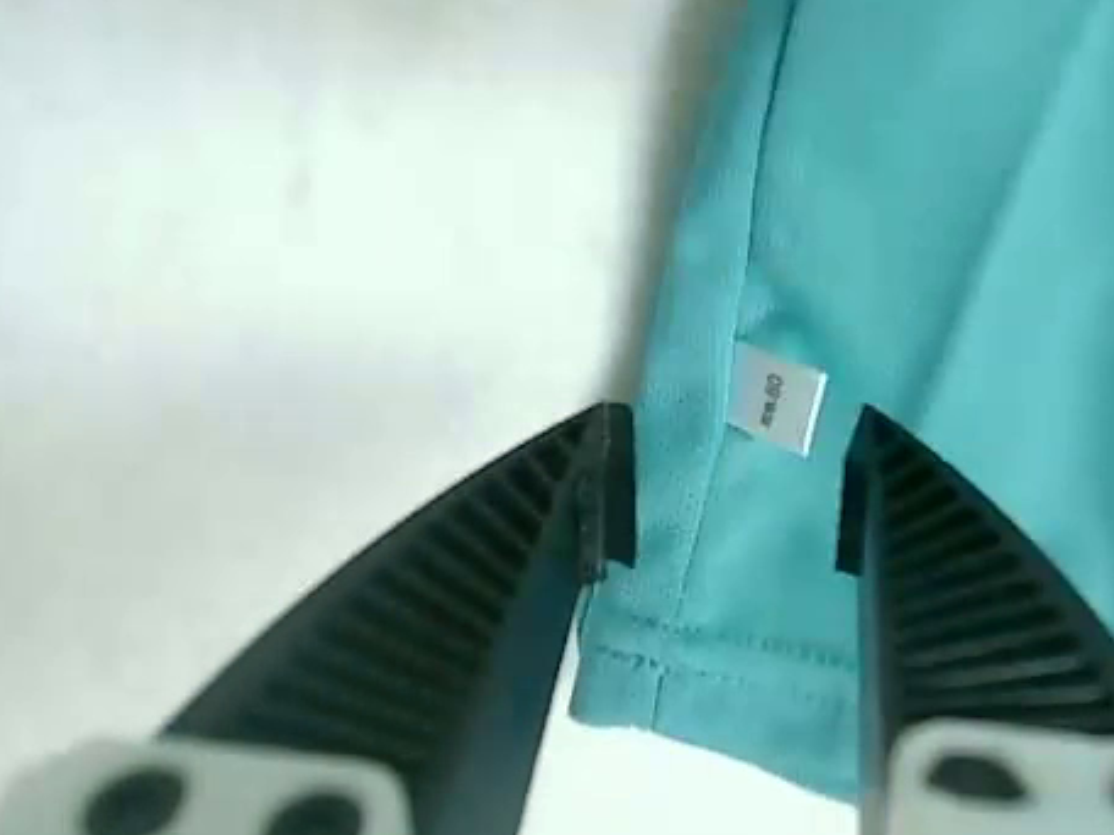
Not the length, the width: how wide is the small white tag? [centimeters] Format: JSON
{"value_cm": 1.4}
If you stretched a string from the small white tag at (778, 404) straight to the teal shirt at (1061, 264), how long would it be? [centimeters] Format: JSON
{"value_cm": 4.6}
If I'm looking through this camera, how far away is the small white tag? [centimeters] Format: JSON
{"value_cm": 16.8}
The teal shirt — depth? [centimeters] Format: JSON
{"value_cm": 16.1}
